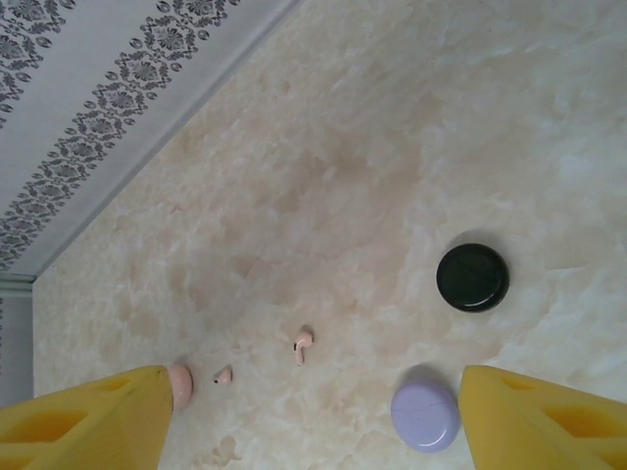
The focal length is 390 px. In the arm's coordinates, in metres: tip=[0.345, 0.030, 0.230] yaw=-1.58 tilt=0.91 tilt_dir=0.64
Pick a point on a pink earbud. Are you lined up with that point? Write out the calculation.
Pink earbud: pixel (306, 337)
Spot straight below the gripper: (511, 348)
Gap right in the image ≈ -0.171 m
Gap up in the image ≈ 0.006 m
Image right, in the arm's axes = (cos(yaw), sin(yaw)) = (cos(-1.58), sin(-1.58)) = (-0.009, -1.000)
Image up, in the arm's axes = (-sin(yaw), cos(yaw)) = (1.000, -0.009)
Move = gap right × image right + gap up × image up = -0.171 × (-0.009, -1.000) + 0.006 × (1.000, -0.009) = (0.008, 0.171) m
New position = tip + move = (0.345, 0.030) + (0.008, 0.171) = (0.353, 0.201) m
Length of the move = √(0.008² + 0.171²) = 0.171 m
Lined up (within 0.02 m)? 0.171 ≥ 0.02, so no
